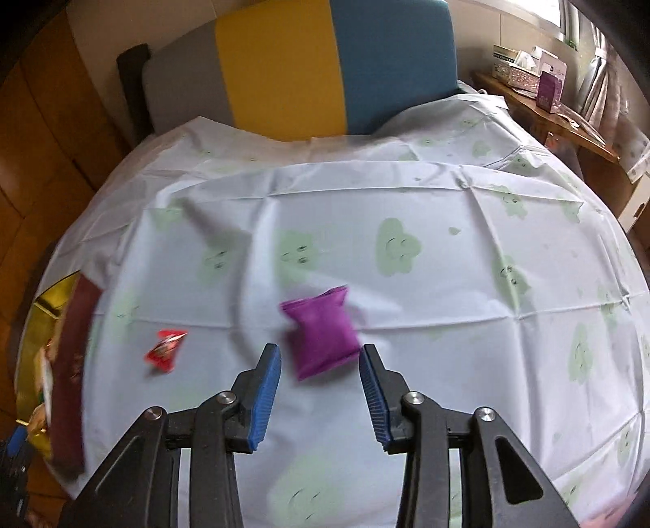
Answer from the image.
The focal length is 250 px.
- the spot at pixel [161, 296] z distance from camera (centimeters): 24.3
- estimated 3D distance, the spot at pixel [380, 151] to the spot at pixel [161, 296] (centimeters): 53.4
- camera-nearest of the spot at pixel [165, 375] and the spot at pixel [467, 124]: spot at pixel [165, 375]
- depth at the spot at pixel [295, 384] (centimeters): 18.1
